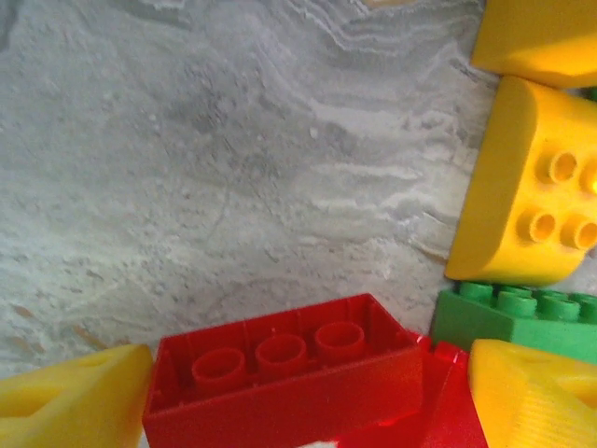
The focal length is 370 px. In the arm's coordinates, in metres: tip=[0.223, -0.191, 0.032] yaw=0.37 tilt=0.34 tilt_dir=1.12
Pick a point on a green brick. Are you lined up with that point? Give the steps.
Green brick: at (513, 316)
Where the gripper would land: (308, 362)
Error right in the image: about 0.059 m
Error up in the image: about 0.007 m
Image right, in the arm's axes = (cos(yaw), sin(yaw)) = (cos(0.37), sin(0.37)) = (0.932, 0.362)
Image up, in the arm's axes = (-sin(yaw), cos(yaw)) = (-0.362, 0.932)
Move = error right * image right + error up * image up = 0.059 * (0.932, 0.362) + 0.007 * (-0.362, 0.932) = (0.052, 0.028) m
Target = tip + move = (0.223, -0.191) + (0.052, 0.028) = (0.275, -0.163) m
Distance to move = sqrt(0.052^2 + 0.028^2) = 0.059 m
Lined up (within 0.02 m)? 0.059 >= 0.02, so no
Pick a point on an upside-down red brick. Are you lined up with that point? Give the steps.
Upside-down red brick: at (280, 374)
Where the gripper would land: (308, 362)
Error right in the image: about -0.008 m
Error up in the image: about 0.004 m
Image right, in the arm's axes = (cos(yaw), sin(yaw)) = (cos(0.37), sin(0.37)) = (0.932, 0.362)
Image up, in the arm's axes = (-sin(yaw), cos(yaw)) = (-0.362, 0.932)
Move = error right * image right + error up * image up = -0.008 * (0.932, 0.362) + 0.004 * (-0.362, 0.932) = (-0.009, 0.001) m
Target = tip + move = (0.223, -0.191) + (-0.009, 0.001) = (0.214, -0.190) m
Distance to move = sqrt((-0.009)^2 + 0.001^2) = 0.009 m
Lined up (within 0.02 m)? 0.009 < 0.02, so yes
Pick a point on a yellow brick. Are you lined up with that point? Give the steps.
Yellow brick: at (527, 186)
Where the gripper would land: (308, 362)
Error right in the image: about 0.062 m
Error up in the image: about 0.043 m
Image right, in the arm's axes = (cos(yaw), sin(yaw)) = (cos(0.37), sin(0.37)) = (0.932, 0.362)
Image up, in the arm's axes = (-sin(yaw), cos(yaw)) = (-0.362, 0.932)
Move = error right * image right + error up * image up = 0.062 * (0.932, 0.362) + 0.043 * (-0.362, 0.932) = (0.042, 0.063) m
Target = tip + move = (0.223, -0.191) + (0.042, 0.063) = (0.265, -0.128) m
Distance to move = sqrt(0.042^2 + 0.063^2) = 0.076 m
Lined up (within 0.02 m)? 0.076 >= 0.02, so no
